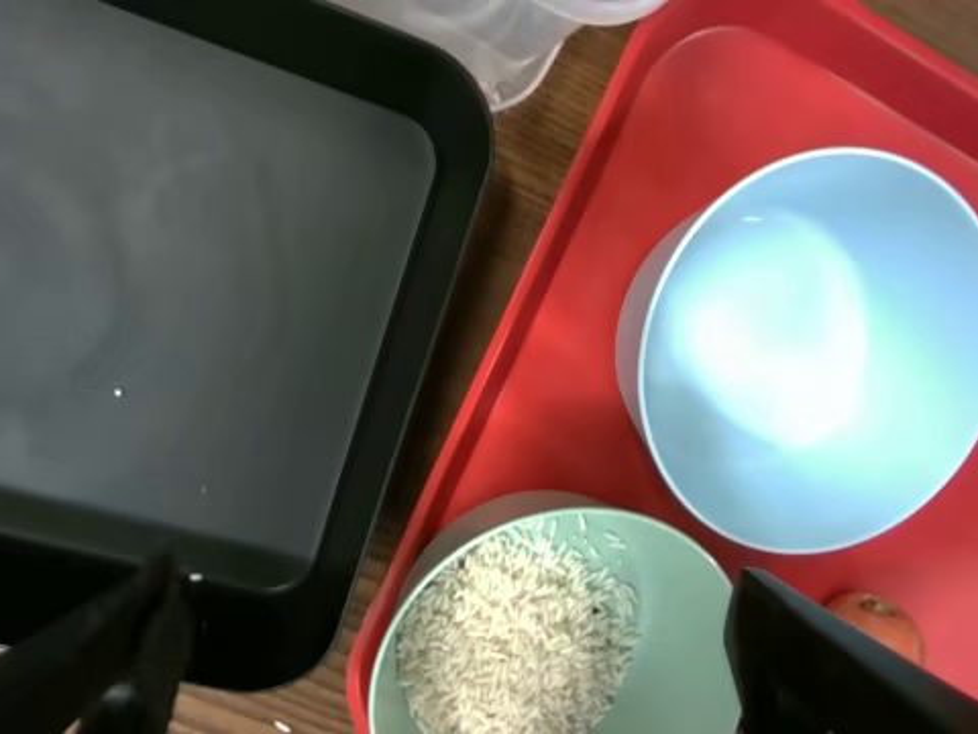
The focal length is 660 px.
1. Considering only the image's vertical axis, to reach the black tray seen at (141,192), which way does the pale blue bowl seen at (816,317) need to move?
A) down B) up
B
2. Seen from the wrist camera, is moving the pale blue bowl seen at (816,317) toward the black tray seen at (141,192) a move to the right or to the left?
A) right B) left
B
